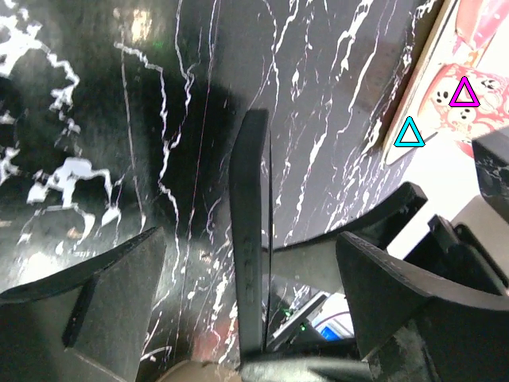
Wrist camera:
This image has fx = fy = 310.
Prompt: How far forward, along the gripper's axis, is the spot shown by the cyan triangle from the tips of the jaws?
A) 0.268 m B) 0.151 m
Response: A

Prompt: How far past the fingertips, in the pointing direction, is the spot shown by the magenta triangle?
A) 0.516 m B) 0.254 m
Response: B

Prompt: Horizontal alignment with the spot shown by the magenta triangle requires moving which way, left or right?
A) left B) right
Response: B

